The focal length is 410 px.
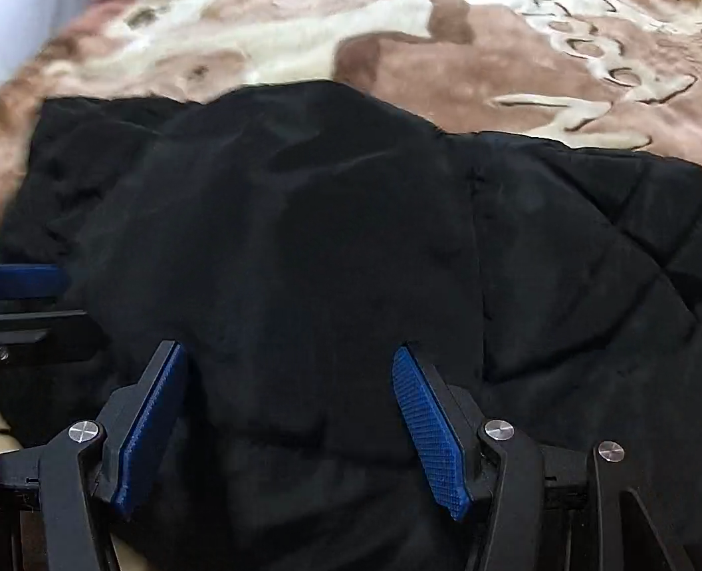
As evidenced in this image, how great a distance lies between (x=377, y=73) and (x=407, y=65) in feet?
0.121

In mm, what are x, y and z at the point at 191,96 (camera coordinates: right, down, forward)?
(-198, -241, 452)

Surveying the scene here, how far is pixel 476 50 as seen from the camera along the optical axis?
1.344 feet

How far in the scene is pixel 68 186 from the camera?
19.1cm

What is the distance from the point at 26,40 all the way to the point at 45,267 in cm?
168.1

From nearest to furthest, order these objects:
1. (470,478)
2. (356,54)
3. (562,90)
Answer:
(470,478) → (562,90) → (356,54)

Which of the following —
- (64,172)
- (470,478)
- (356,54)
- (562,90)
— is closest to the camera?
(470,478)

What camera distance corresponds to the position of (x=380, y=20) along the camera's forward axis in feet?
1.595

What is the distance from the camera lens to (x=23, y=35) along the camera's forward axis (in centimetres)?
98.9

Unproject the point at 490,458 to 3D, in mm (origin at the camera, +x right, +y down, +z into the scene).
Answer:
(30, 36, 77)

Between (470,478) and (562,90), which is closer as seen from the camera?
(470,478)

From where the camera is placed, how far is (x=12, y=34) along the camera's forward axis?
93.8 centimetres

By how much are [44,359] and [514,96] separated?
43.5 centimetres

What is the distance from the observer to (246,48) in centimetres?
49.9

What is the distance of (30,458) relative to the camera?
0.201ft

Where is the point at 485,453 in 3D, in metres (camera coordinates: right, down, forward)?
(0.029, 0.036, 0.079)

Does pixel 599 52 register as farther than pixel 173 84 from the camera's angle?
No

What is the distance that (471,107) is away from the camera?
0.365 metres

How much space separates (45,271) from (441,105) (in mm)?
366

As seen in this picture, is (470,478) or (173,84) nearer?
(470,478)

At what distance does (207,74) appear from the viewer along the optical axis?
0.473 metres

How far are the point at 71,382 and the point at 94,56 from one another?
0.761 metres

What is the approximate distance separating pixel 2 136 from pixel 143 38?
330 mm
